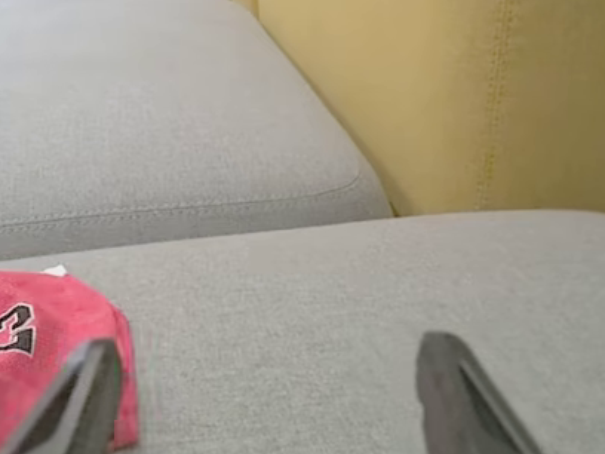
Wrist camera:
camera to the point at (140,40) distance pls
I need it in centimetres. 103.6 cm
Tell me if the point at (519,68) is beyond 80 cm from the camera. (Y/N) N
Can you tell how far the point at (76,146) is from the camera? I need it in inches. 25.3 in
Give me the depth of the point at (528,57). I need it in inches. 22.3 in
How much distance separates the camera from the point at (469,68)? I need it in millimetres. 594 mm
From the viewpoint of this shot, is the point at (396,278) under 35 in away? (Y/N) Y
